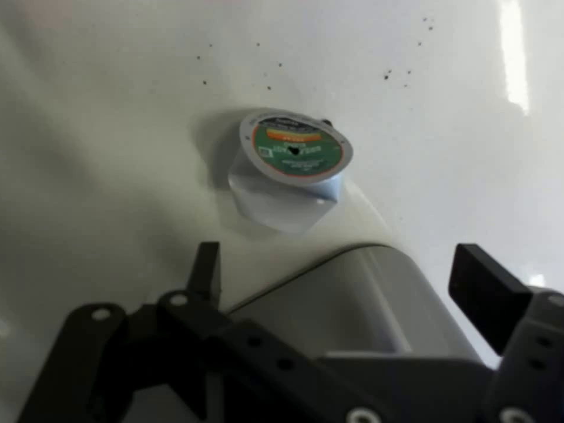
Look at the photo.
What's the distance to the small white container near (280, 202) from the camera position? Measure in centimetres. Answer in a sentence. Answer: That's 18.8 cm.
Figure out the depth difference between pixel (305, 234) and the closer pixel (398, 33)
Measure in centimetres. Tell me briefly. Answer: Something like 4.5 cm.
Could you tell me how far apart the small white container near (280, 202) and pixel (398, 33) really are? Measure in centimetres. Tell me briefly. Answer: Straight line: 9.2 cm.
